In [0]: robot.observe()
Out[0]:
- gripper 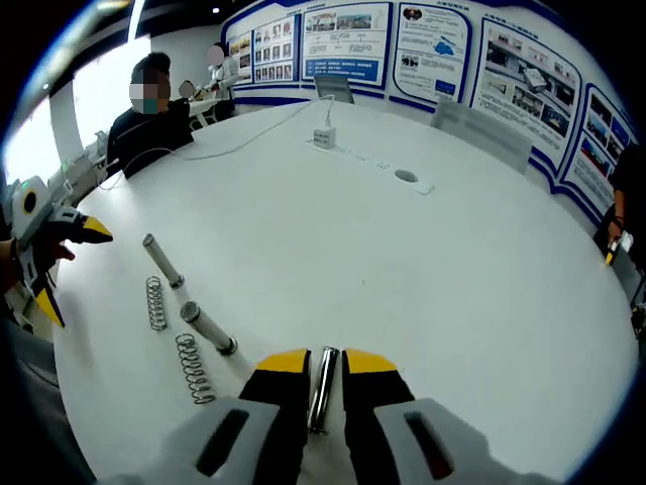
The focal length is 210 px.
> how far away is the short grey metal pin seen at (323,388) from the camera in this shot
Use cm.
11.1
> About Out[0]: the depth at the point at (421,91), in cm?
138.1
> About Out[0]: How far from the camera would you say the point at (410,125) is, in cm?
61.0
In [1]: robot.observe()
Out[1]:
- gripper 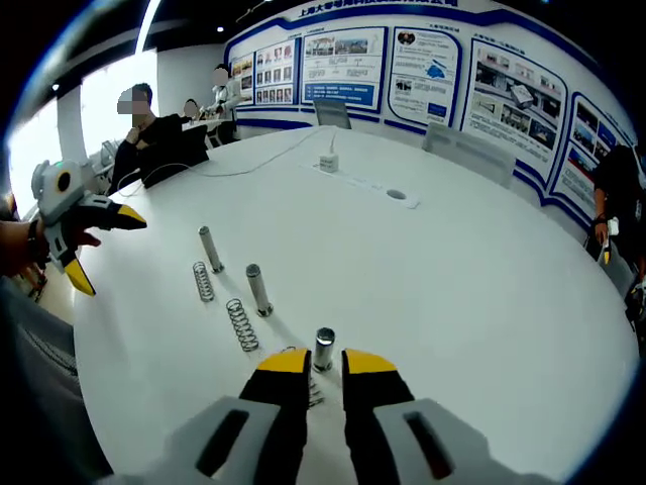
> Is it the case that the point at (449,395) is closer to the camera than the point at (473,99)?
yes
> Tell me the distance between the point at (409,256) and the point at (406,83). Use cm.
209.1
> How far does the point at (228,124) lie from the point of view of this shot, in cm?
187.1
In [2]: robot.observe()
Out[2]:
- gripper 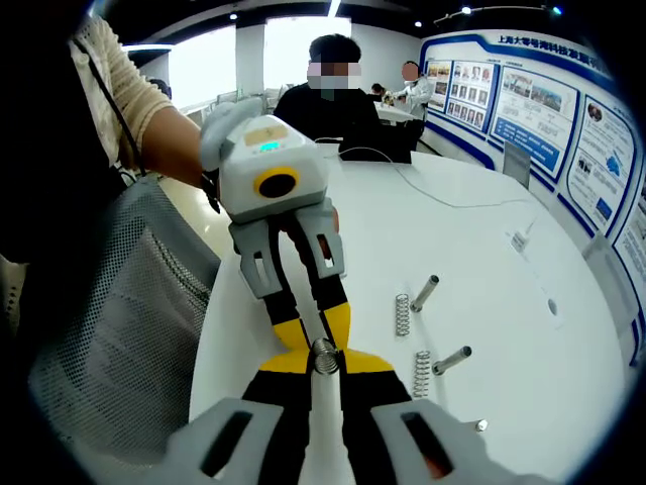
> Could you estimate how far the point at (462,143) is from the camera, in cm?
243.6
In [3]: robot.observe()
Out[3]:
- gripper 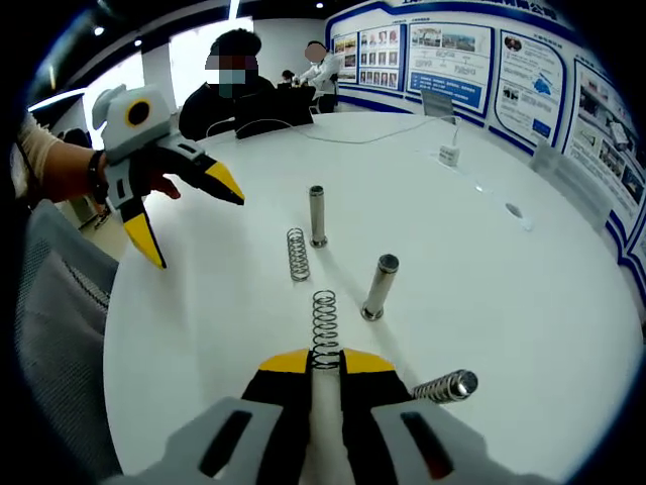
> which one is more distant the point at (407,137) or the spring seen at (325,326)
point at (407,137)
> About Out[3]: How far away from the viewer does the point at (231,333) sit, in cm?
13.7
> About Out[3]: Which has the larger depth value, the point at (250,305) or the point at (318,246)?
point at (318,246)
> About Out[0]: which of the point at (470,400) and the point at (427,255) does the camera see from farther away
point at (427,255)
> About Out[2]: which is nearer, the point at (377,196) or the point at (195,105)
point at (377,196)
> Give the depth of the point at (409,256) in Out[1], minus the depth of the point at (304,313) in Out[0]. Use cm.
11.0
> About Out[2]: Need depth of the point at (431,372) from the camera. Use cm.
18.4
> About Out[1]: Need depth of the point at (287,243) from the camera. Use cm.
26.9
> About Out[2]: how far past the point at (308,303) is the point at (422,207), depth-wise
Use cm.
16.8
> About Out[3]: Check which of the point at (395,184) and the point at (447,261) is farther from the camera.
point at (395,184)
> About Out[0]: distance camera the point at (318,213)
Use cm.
23.4
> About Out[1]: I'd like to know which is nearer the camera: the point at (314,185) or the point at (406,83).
point at (314,185)
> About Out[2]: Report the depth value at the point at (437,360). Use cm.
19.3
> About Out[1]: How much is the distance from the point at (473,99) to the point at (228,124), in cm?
245.1
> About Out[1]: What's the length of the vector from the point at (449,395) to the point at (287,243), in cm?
24.9
